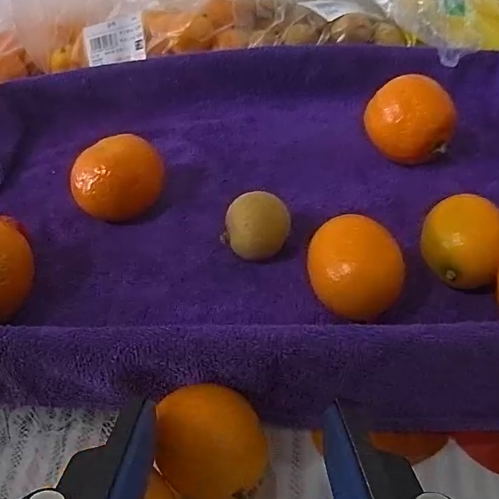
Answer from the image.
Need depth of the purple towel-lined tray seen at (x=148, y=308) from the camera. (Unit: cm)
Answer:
~18.0 cm.
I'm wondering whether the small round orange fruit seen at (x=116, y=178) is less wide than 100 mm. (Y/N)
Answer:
Y.
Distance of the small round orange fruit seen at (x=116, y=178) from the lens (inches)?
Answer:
~7.8 in.
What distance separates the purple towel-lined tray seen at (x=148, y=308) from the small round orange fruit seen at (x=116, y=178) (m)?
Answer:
~0.059 m.
